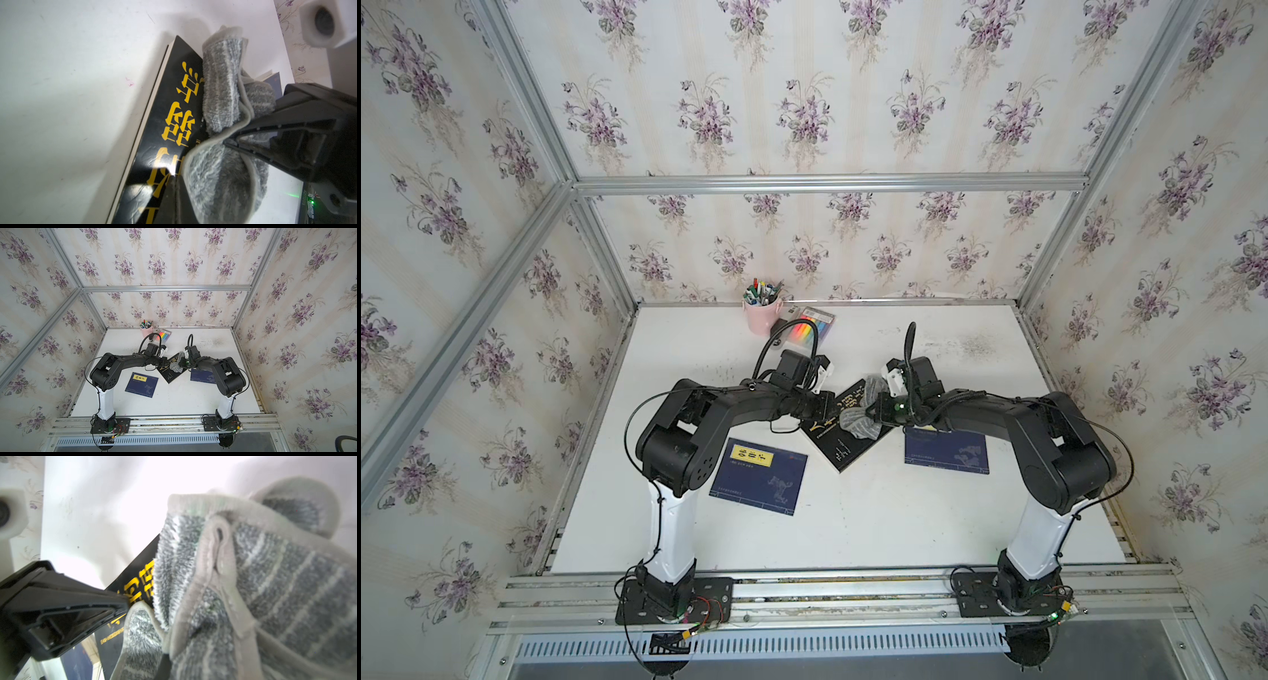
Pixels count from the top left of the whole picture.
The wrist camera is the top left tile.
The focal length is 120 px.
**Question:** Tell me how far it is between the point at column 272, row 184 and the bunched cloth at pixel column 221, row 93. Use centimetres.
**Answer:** 21.9 centimetres

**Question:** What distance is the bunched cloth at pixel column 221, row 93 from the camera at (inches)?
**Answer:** Around 4.3 inches.

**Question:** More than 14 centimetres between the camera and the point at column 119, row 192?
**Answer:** nope

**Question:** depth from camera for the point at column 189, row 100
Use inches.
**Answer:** The depth is 4.5 inches.

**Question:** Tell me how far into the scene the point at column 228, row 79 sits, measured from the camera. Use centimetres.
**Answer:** 10.7 centimetres from the camera.

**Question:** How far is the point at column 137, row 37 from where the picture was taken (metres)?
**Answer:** Close to 0.097 metres.

